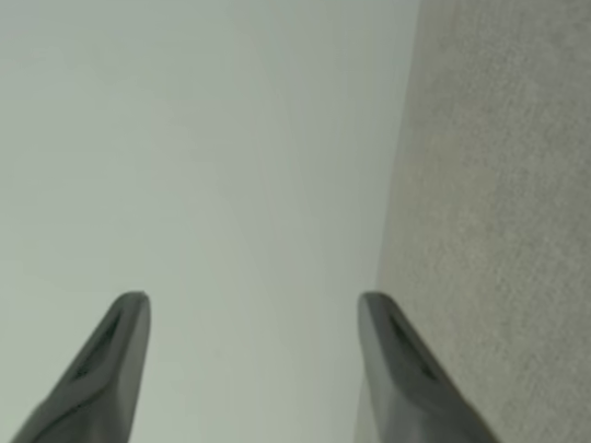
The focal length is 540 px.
Which is farther out, the spot at (x=360, y=186) or the spot at (x=452, y=7)?
Answer: spot at (x=360, y=186)
What's the depth to the spot at (x=45, y=341) (cm)? Number only.
Answer: 70.4
For this image, determine the depth of the spot at (x=11, y=151). Give it in cm. Number only.
Answer: 57.7
How far is the spot at (x=77, y=31) from where the picture was taken (cm)? Number only.
Answer: 52.8
